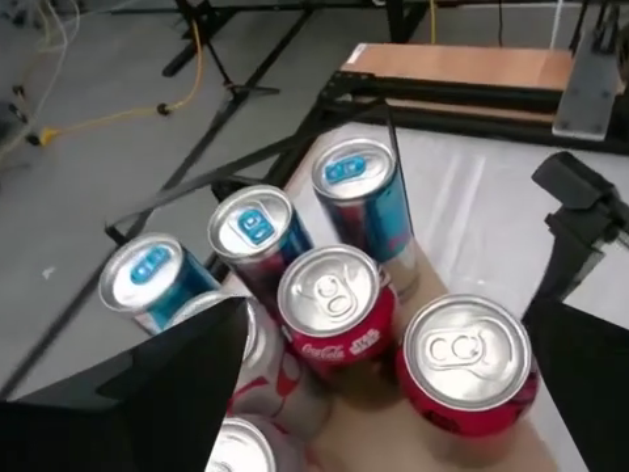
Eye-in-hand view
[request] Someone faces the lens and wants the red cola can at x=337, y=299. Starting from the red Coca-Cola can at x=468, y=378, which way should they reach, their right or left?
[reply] right
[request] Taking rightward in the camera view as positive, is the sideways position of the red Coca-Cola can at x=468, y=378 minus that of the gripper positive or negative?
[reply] positive
